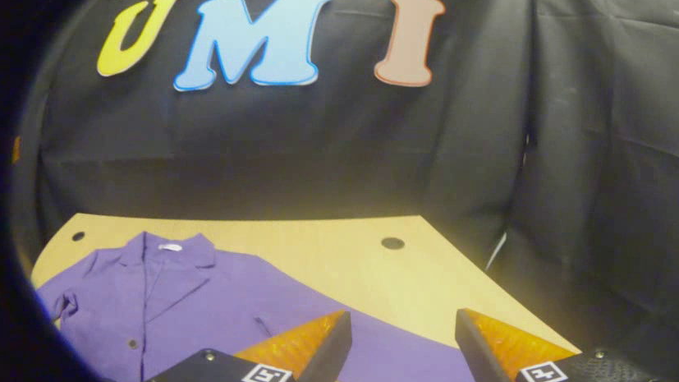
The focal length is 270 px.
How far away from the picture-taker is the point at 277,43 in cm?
51.0

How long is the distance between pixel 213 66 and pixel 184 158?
294 mm

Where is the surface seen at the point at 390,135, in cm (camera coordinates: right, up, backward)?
(13.2, 17.0, -68.0)

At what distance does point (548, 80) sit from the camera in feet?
1.582

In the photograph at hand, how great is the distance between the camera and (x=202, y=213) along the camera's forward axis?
735 millimetres

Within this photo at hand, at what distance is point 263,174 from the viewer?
70.5 cm

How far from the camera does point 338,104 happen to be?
24.64 inches

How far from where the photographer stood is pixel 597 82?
1.204 feet

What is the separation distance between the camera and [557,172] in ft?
1.643

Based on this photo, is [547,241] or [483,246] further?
[483,246]

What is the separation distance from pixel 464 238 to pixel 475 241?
0.041 meters

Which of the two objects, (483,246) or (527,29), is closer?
(527,29)

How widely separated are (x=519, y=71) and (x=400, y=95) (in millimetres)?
344

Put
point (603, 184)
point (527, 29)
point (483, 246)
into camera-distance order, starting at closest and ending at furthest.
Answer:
point (603, 184) < point (527, 29) < point (483, 246)

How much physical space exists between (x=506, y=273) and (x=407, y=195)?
433 mm

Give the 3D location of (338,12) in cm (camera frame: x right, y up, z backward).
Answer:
(-3.5, 45.6, -47.3)

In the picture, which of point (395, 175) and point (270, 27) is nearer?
point (270, 27)

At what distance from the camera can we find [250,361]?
0.071 meters

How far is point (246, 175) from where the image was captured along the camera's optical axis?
700 mm

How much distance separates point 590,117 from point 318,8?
738mm

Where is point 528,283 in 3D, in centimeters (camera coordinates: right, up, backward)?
(54.2, -32.3, -58.8)

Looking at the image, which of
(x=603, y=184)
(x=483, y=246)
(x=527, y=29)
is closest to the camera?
(x=603, y=184)

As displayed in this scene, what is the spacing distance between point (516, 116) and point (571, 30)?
1.255ft
